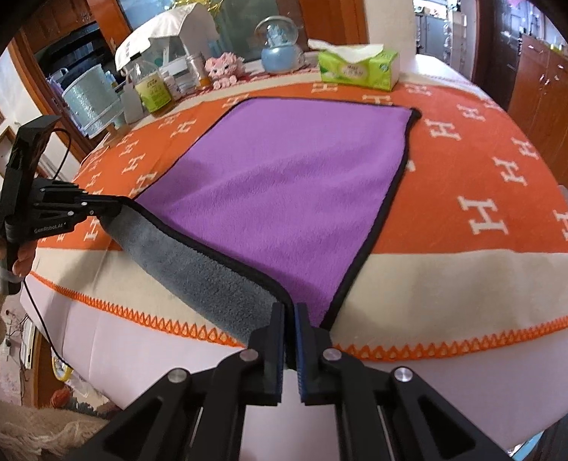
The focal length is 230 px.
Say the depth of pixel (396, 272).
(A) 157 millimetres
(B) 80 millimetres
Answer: A
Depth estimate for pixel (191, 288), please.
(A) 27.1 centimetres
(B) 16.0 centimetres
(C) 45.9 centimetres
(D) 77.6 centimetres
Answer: B
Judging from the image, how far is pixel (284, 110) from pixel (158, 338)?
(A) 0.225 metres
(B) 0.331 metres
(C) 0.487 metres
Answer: B
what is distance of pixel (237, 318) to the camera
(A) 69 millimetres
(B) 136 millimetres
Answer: B
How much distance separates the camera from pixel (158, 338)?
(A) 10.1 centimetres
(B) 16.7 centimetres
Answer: B
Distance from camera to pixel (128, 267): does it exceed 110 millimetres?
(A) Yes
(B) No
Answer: A
